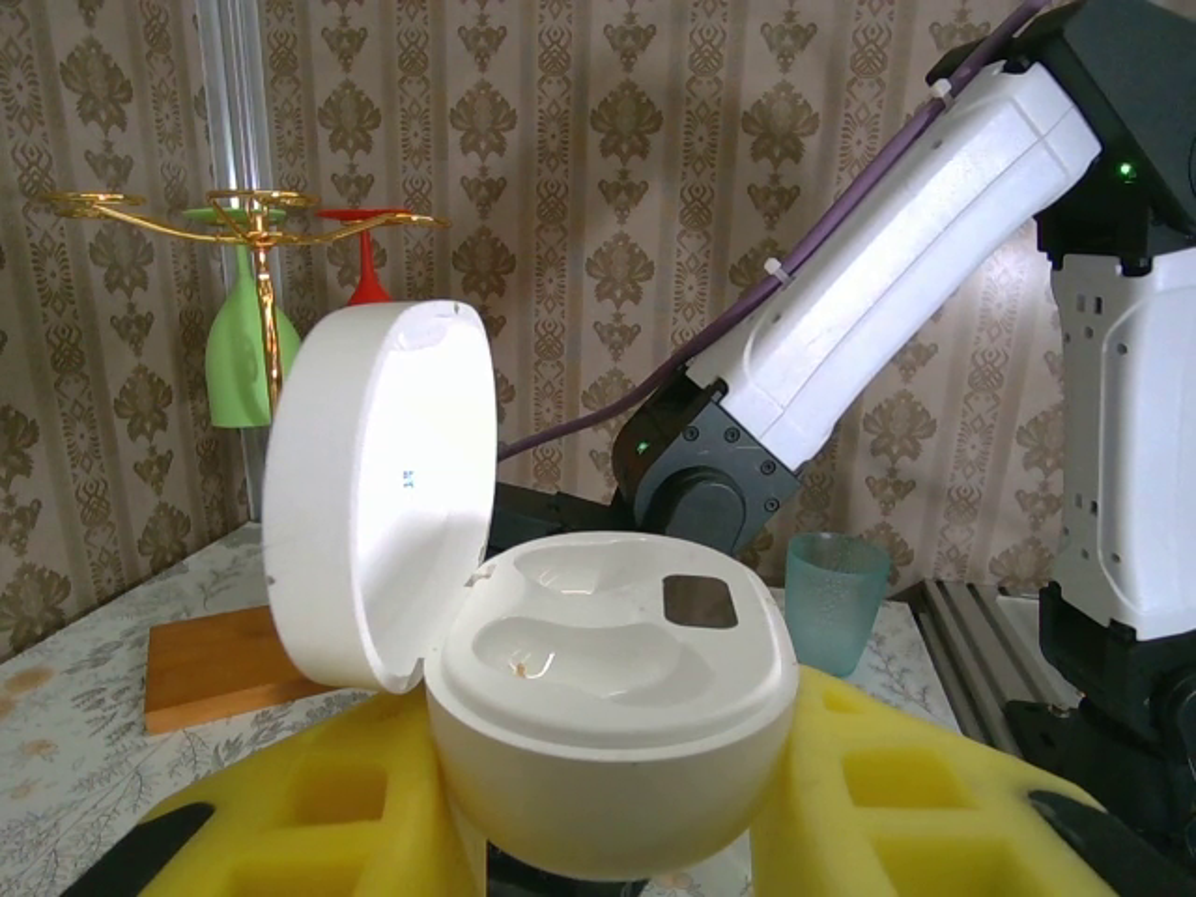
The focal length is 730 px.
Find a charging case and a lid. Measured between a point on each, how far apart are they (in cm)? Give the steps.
Charging case: at (608, 673), depth ≈ 6.9 cm
Lid: at (404, 471), depth ≈ 8.5 cm
Difference in the image plane ≈ 3.0 cm
Depth difference = 8.5 - 6.9 = 1.6 cm
Total distance = sqrt(difference in the image plane^2 + depth difference^2) = sqrt(3.0^2 + 1.6^2) = 3.4 cm
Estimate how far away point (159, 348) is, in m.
0.689
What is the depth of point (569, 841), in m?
0.065
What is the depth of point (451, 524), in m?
0.097
